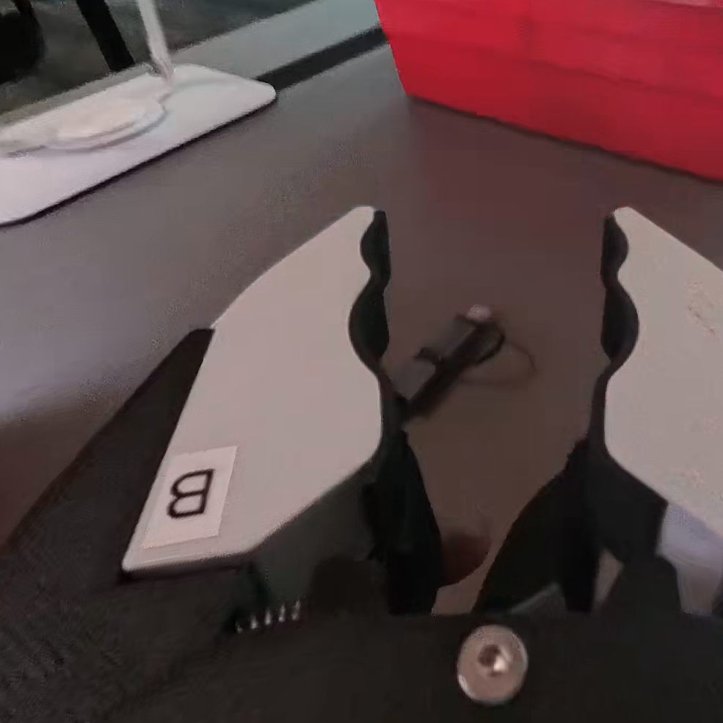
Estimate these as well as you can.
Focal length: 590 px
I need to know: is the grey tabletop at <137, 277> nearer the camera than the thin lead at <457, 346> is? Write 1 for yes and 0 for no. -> 0
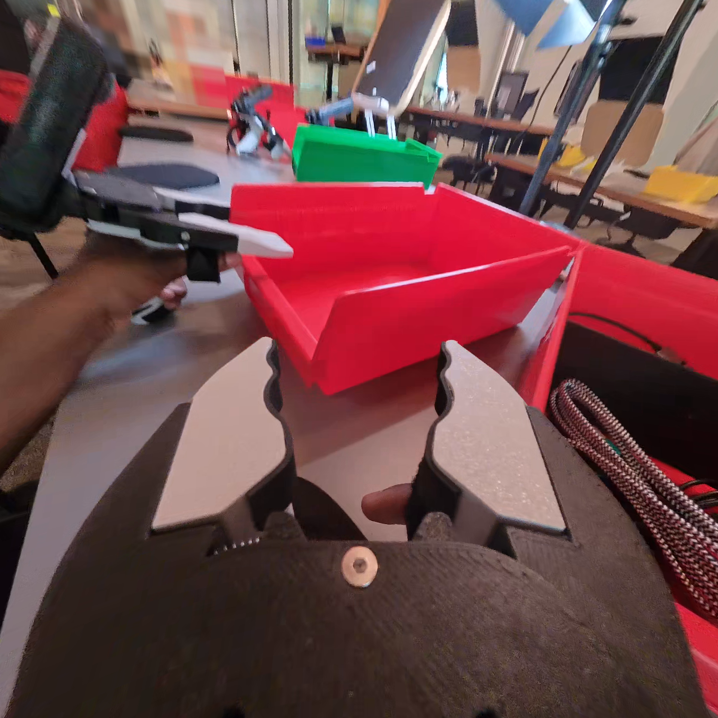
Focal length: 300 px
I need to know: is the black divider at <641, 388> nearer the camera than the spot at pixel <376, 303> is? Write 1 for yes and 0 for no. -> 0
